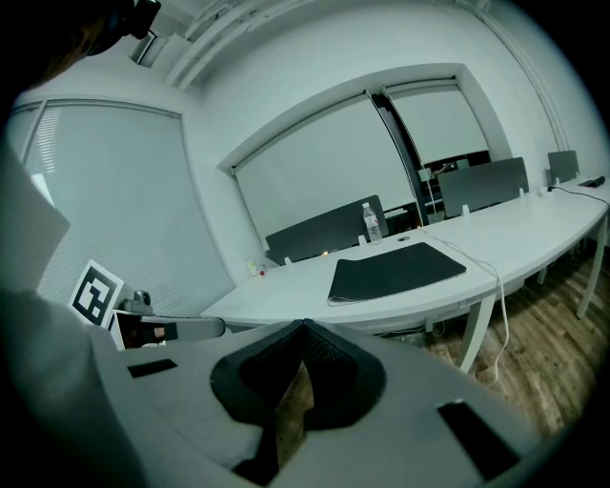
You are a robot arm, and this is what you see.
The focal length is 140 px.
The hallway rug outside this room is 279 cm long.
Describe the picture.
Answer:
A fisheye view of an office shows a long white desk with a black mat, a plastic bottle and dark divider panels, with a gripper in the foreground.
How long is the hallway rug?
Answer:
279 cm
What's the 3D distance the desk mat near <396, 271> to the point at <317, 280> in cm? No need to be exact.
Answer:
Approximately 31 centimeters
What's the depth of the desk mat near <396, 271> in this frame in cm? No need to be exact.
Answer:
Approximately 41 centimeters
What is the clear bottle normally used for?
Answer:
It is normally used for holding water or another drink.
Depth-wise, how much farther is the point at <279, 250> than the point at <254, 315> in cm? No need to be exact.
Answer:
Approximately 53 centimeters
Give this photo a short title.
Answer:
Gripper view of an office desk
